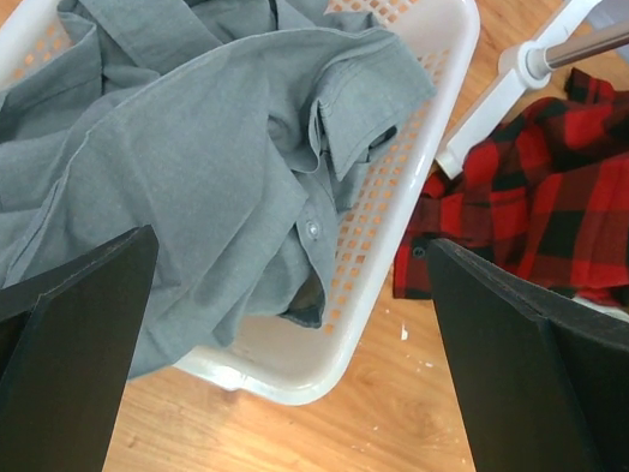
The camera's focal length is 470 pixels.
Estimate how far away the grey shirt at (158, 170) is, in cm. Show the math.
True span ≈ 20.4 cm
Edges: (0, 92), (334, 257)
Span in pixels = √((334 - 0)² + (257 - 92)²) = 373 px
Distance from the camera = focal length × true span / span in pixels = 470 × 20.4 / 373 = 25.7 cm
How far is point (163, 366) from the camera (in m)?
0.232
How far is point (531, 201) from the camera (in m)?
0.432
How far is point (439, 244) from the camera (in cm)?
14.2
